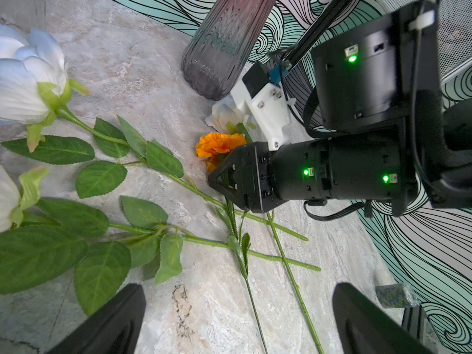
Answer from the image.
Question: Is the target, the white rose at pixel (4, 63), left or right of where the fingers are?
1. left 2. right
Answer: 1

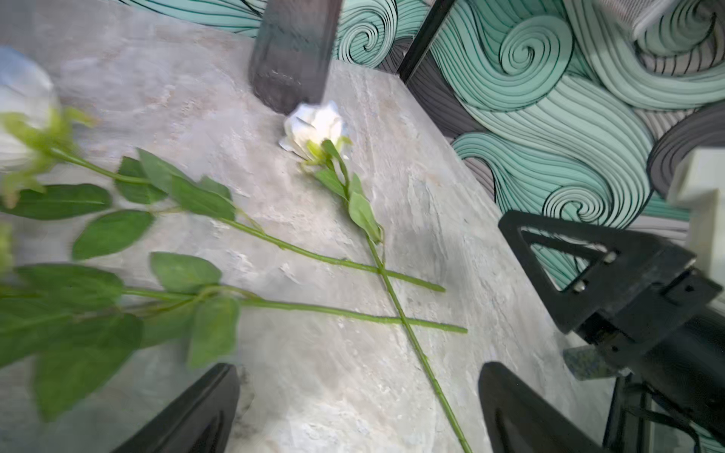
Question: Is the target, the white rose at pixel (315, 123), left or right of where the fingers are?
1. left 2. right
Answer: 1

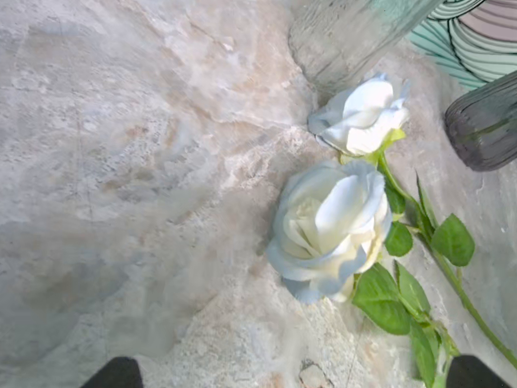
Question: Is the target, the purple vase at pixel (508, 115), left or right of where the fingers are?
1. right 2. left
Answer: 1

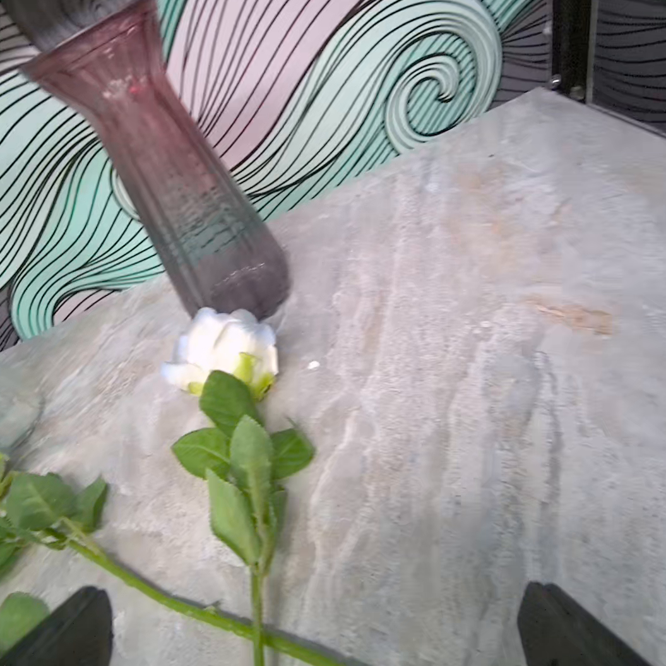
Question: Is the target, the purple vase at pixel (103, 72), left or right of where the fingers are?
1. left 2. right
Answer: 1

